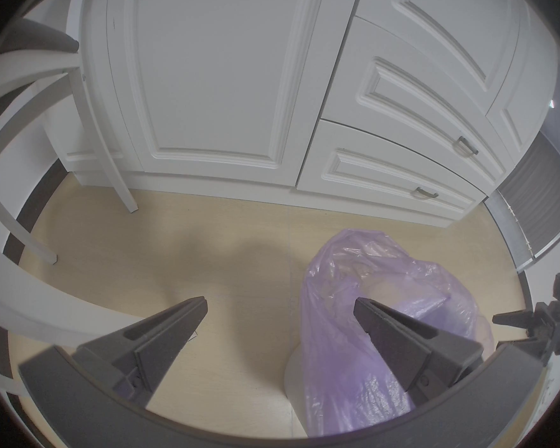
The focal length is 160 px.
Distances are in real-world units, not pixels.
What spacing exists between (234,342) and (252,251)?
0.198m

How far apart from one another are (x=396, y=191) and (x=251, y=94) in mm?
440

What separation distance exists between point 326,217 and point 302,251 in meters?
0.144

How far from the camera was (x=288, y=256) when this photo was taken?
0.392m

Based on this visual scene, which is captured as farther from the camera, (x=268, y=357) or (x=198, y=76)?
(x=268, y=357)

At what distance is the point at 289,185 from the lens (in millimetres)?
401

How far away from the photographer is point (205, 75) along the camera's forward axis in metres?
0.192

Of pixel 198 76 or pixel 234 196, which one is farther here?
pixel 234 196

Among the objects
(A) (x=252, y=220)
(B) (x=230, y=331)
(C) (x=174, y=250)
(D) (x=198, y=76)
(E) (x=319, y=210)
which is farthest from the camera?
(E) (x=319, y=210)

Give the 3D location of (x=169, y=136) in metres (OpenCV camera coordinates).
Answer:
(-0.232, -0.183, 0.277)

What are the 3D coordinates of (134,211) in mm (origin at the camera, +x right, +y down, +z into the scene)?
(-414, -32, 372)

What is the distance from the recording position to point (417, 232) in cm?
52.9

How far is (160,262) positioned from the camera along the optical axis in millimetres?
320

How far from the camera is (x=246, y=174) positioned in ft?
1.212

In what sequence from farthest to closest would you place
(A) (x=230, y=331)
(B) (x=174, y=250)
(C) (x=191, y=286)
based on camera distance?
(B) (x=174, y=250) > (C) (x=191, y=286) > (A) (x=230, y=331)

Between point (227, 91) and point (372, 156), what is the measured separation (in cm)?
31.6

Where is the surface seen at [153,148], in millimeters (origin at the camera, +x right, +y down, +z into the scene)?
(-291, -171, 296)

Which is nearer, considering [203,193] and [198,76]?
[198,76]

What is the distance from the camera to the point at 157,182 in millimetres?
394

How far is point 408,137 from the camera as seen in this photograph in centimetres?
26.7

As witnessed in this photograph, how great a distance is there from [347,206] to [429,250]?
1.308 feet

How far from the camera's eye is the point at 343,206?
47.7 centimetres

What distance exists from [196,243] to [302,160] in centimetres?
30.9
